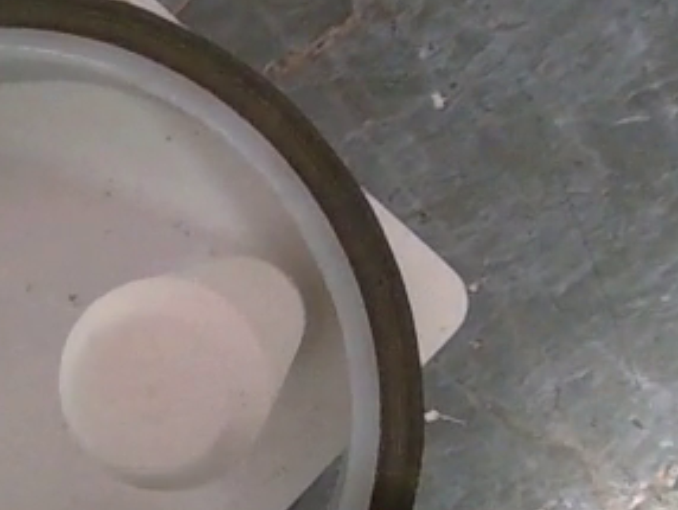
Operator: How far from the camera would you say the surface at column 603, row 46 is? Reply in plain English.
Robot: 12.7 centimetres.
Operator: So is the surface at column 399, row 65 further from the camera than 30 centimetres, would you say? Reply YES or NO.
Robot: NO.
Operator: Give me the depth of the surface at column 133, row 153. Reply in plain English.
Robot: Roughly 11.7 centimetres.
Operator: Distance of the surface at column 603, row 46 relative to the surface at column 399, row 65? Reply in plain English.
Robot: 2.7 centimetres
Operator: Distance, the surface at column 522, row 24 to the surface at column 34, row 5? Reply in plain English.
Robot: The distance is about 6.3 centimetres.
Operator: Identify whichever of the surface at column 458, row 321 and the surface at column 34, row 5 lies farther from the camera. Reply in plain English.
Robot: The surface at column 458, row 321 is more distant.
Operator: Give me the range from the camera to the surface at column 522, row 24. Reply in plain English.
Robot: That's 12.7 centimetres.
Operator: How far is the surface at column 385, row 314 from me, looking through this camera? Reply in plain English.
Robot: Approximately 10.1 centimetres.
